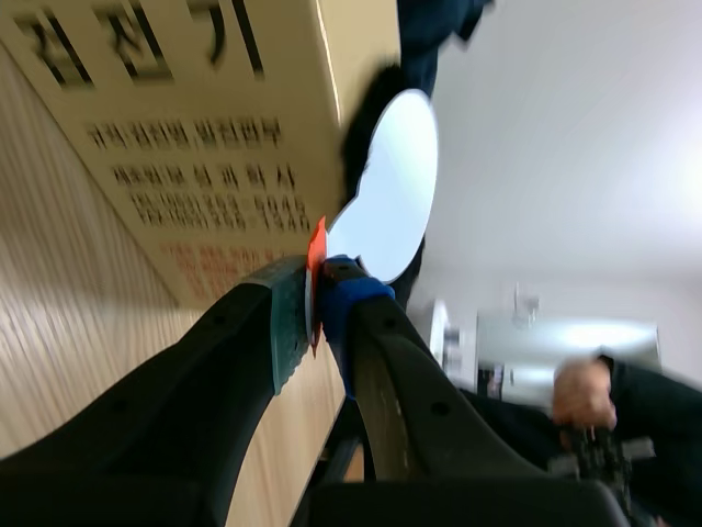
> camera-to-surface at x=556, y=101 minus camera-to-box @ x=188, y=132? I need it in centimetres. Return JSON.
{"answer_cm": 108.0}
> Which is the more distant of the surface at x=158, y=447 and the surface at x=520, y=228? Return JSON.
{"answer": "surface at x=520, y=228"}
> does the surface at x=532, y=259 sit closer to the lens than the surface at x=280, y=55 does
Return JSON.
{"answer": false}
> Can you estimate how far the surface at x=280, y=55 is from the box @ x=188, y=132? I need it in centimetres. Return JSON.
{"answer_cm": 4.4}
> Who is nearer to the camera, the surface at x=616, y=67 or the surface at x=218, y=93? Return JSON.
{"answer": "surface at x=218, y=93"}
